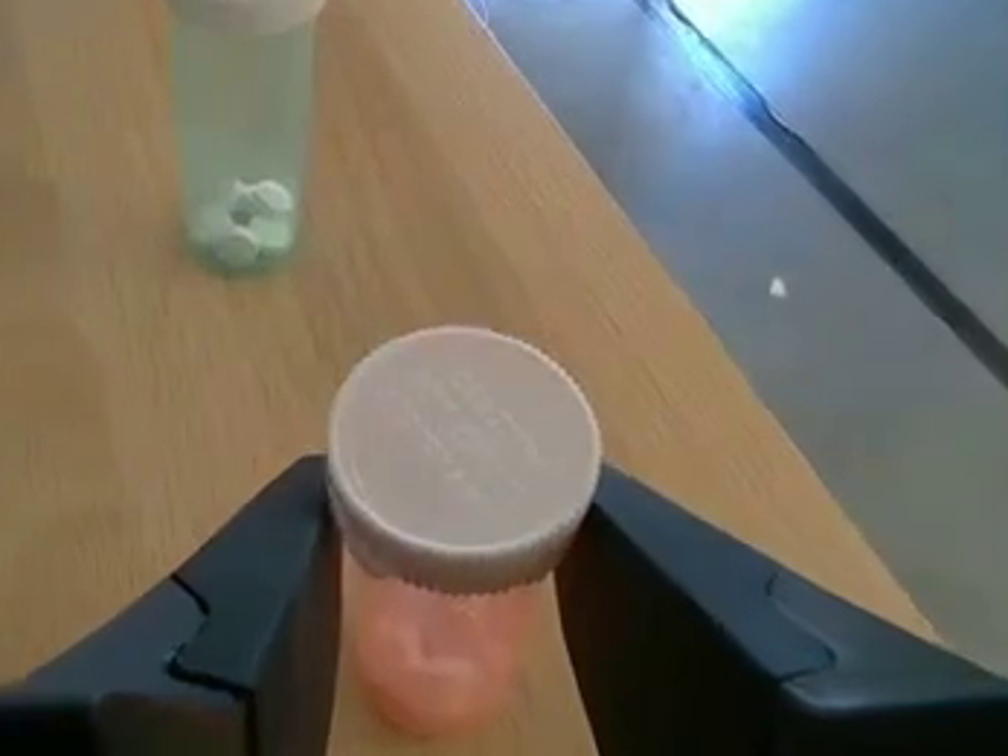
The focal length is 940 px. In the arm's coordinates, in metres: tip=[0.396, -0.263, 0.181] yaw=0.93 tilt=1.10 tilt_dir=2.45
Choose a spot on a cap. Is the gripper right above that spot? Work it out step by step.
Cap: pixel (463, 446)
Where the gripper would land: (462, 490)
Gap right in the image ≈ -0.005 m
Gap up in the image ≈ -0.010 m, ignoring height (the point only appears above the landing spot because of the viewpoint)
Image right, in the arm's axes = (cos(yaw), sin(yaw)) = (cos(0.93), sin(0.93)) = (0.598, 0.802)
Image up, in the arm's axes = (-sin(yaw), cos(yaw)) = (-0.802, 0.598)
Move = gap right · image right + gap up · image up = -0.005 · (0.598, 0.802) + (-0.010) · (-0.802, 0.598) = (0.005, -0.010) m
Goal = tip + move = (0.396, -0.263) + (0.005, -0.010) = (0.401, -0.273) m
Distance to move = √(0.005² + (-0.010)²) = 0.011 m
Lined up (within 0.02 m)? 0.011 < 0.02, so yes
